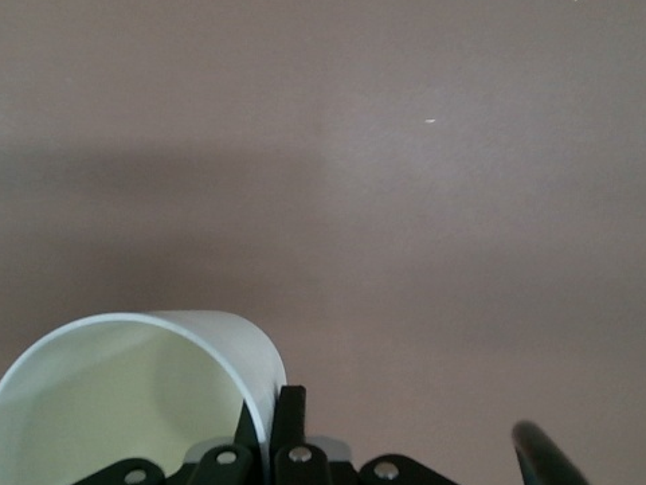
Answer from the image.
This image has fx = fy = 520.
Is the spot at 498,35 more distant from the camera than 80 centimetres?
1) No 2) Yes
1
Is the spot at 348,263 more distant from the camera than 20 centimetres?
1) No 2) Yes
2
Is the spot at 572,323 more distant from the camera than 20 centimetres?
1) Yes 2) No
1
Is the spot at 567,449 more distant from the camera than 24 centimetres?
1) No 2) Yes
2
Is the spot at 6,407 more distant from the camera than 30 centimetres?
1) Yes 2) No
2
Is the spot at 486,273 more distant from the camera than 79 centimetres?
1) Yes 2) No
2
